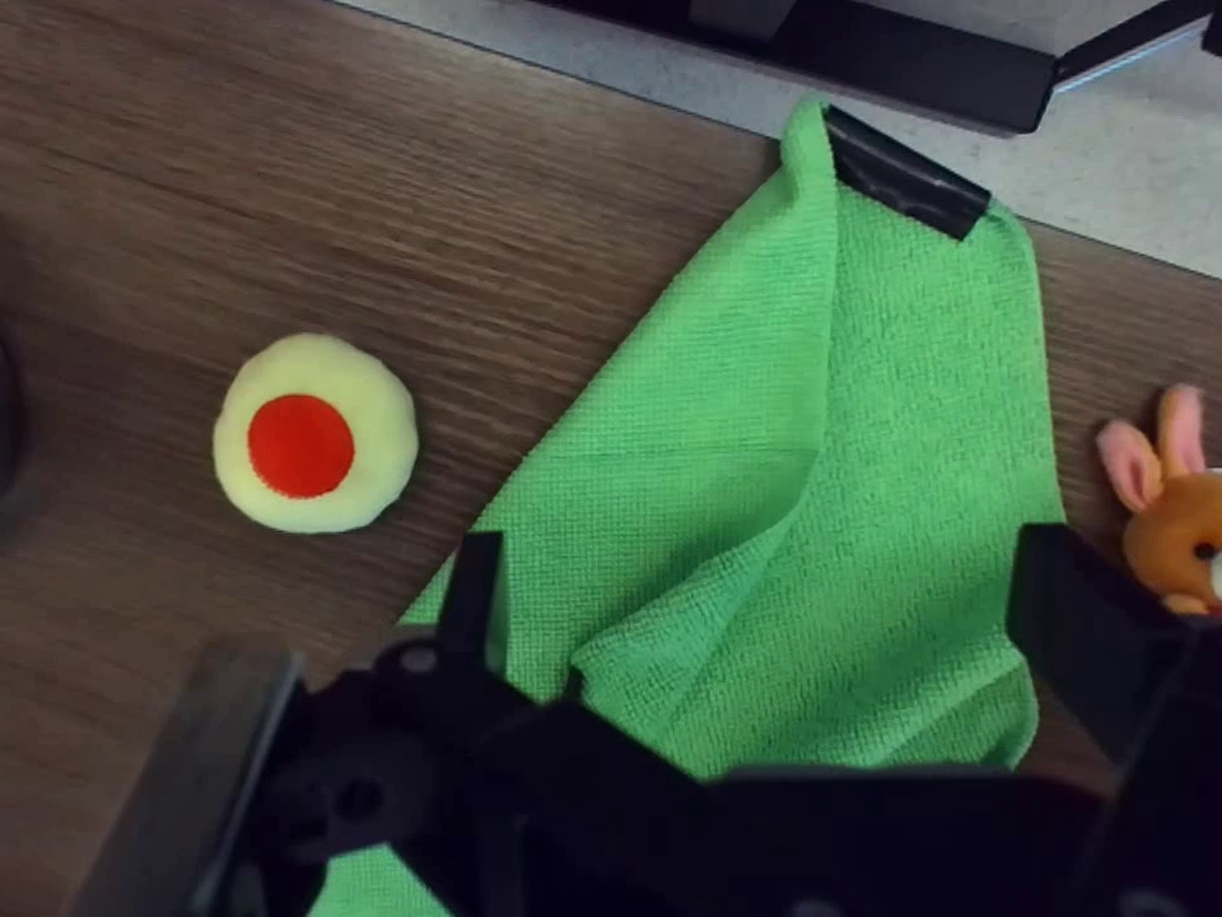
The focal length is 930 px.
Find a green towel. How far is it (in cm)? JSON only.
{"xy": [761, 511], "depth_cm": 26.9}
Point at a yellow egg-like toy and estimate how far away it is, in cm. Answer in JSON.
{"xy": [315, 447], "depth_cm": 25.0}
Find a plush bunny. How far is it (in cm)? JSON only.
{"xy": [1213, 552], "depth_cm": 23.8}
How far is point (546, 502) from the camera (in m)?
0.273
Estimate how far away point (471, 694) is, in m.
0.107
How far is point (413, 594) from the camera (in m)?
0.283
